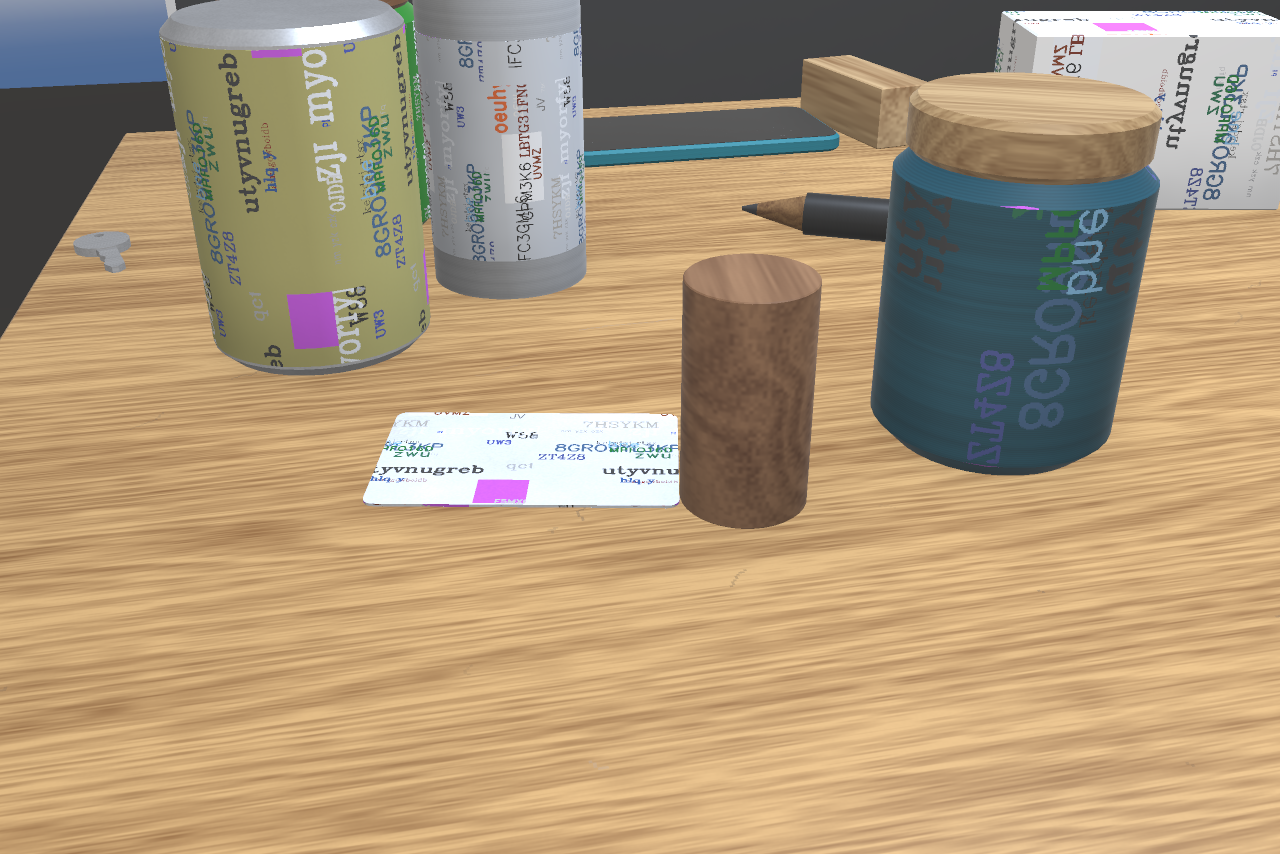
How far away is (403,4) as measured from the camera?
0.49 metres

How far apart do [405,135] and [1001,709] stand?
25.3 cm

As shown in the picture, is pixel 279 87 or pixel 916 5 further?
pixel 916 5

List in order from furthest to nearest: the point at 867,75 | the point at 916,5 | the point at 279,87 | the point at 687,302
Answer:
1. the point at 916,5
2. the point at 867,75
3. the point at 279,87
4. the point at 687,302

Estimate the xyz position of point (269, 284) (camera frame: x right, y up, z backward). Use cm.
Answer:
(-11.6, 4.5, -38.5)

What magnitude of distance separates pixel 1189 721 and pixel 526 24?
0.983 ft

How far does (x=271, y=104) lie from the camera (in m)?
0.36

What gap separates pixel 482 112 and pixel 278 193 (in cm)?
9.0

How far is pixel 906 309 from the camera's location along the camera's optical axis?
33.6 centimetres

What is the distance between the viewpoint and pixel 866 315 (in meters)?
0.45

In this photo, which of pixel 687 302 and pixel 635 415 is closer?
pixel 687 302

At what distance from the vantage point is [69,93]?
4.54 meters

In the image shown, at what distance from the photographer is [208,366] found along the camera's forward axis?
1.348ft

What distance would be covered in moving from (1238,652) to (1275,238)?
31.1 centimetres

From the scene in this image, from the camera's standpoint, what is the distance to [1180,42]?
522mm

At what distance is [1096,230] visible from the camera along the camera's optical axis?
30.7 cm

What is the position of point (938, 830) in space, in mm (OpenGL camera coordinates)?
(56, -75, -229)
